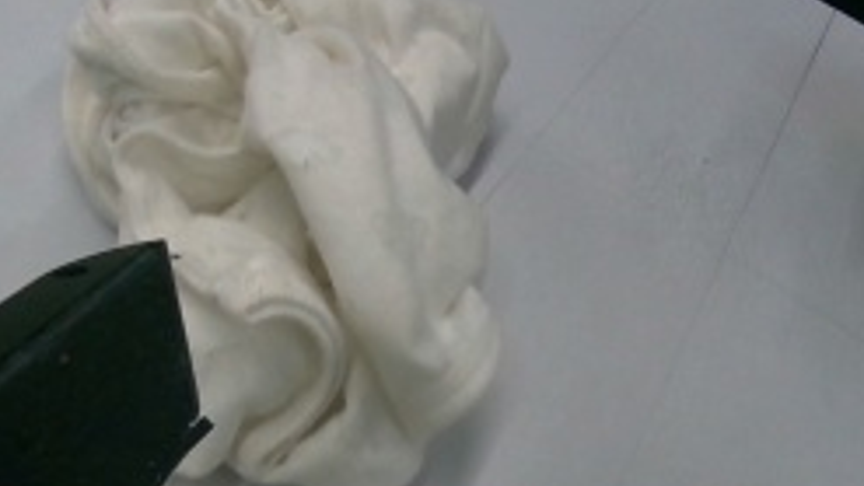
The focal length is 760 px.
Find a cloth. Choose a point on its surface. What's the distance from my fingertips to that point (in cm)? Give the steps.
Where the fingertips would meet: at (544, 310), depth ≈ 10.8 cm
Cloth: at (295, 222), depth ≈ 20.1 cm
Ahead = object depth - fingertip depth = 20.1 - 10.8 = 9.3 cm
Right of the fingertips ≈ -6.2 cm
Down from the fingertips ≈ -2.7 cm
Total distance = √(ahead² + right² + down²) = √(9.3² + (-6.2)² + (-2.7)²) = 11.5 cm
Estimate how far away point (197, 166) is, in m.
0.206
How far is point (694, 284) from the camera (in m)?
0.304
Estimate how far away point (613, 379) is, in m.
0.267
